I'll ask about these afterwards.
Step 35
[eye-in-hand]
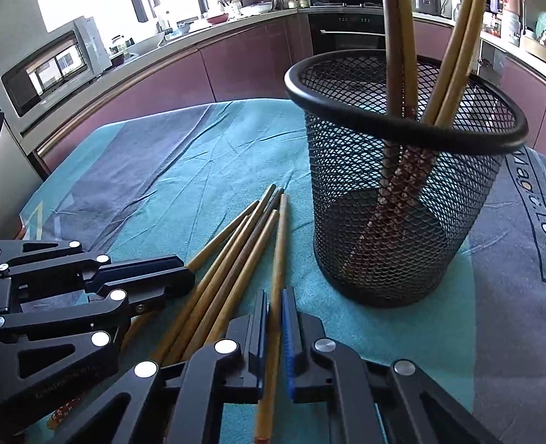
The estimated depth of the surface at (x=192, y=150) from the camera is 0.240 meters.
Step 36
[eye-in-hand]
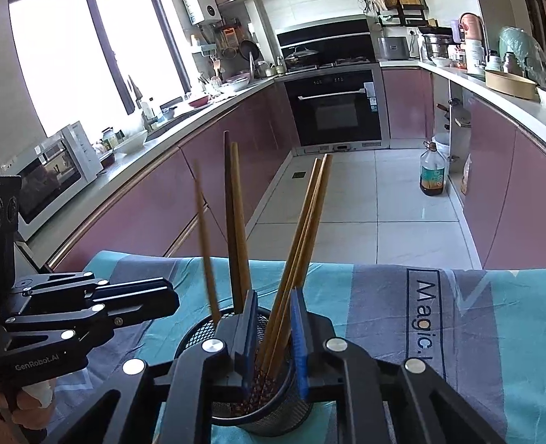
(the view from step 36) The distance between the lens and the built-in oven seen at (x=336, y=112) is 2.012 meters.
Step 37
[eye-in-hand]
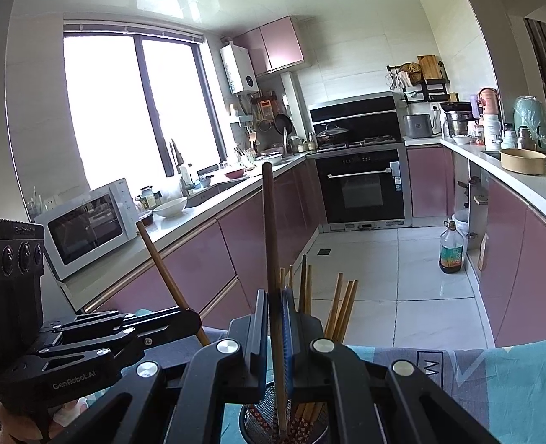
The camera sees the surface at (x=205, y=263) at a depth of 1.052 meters.
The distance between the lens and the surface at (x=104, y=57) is 1.190 meters.
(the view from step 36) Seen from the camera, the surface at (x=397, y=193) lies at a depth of 1.544 meters.
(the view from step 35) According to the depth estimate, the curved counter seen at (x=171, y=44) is 0.675 meters from the camera.
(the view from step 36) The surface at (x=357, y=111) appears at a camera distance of 1.937 meters.
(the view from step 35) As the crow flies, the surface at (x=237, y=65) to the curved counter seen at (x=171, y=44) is 0.470 meters.
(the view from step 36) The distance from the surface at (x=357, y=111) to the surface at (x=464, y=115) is 1.015 meters.
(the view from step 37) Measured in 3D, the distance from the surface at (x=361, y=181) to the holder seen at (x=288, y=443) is 2.210 meters.
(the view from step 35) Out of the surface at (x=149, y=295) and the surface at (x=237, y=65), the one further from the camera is the surface at (x=237, y=65).
